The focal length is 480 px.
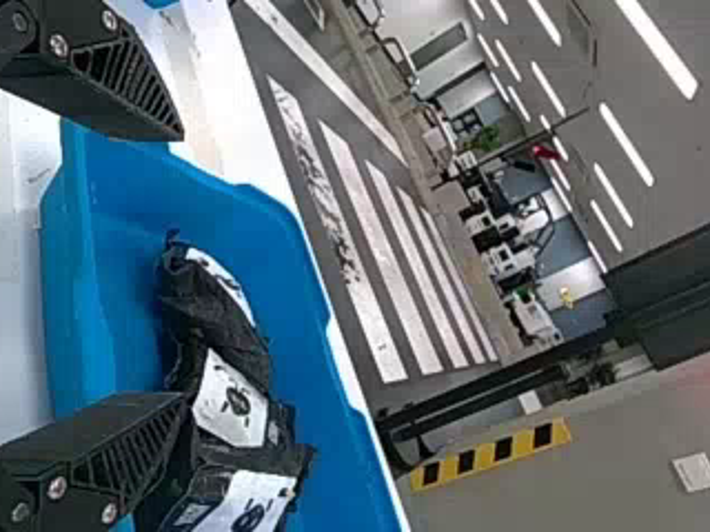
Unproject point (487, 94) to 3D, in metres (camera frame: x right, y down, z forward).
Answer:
(2.379, -3.107, 8.652)

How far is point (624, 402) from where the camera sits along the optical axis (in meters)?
2.042

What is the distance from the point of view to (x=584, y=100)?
21.844ft

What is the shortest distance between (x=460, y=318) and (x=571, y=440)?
325.1 cm

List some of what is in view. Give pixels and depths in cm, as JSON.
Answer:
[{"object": "packets", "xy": [234, 404], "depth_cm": 32.1}]

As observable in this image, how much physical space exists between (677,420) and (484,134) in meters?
7.516

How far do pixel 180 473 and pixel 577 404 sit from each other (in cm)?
246.9

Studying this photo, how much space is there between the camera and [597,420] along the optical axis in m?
2.072

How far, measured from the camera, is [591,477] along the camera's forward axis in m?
2.054

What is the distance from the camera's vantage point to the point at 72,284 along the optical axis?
0.777 feet

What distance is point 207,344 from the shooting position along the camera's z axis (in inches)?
13.32

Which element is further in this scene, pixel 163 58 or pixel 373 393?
pixel 373 393

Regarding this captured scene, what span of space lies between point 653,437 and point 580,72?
565.6 cm

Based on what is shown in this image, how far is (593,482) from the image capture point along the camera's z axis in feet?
6.724

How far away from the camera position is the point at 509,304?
911.1 cm

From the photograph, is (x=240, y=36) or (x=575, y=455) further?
(x=240, y=36)

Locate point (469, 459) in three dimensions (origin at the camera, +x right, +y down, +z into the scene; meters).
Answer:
(0.540, 0.920, 2.276)

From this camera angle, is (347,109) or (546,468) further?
(347,109)
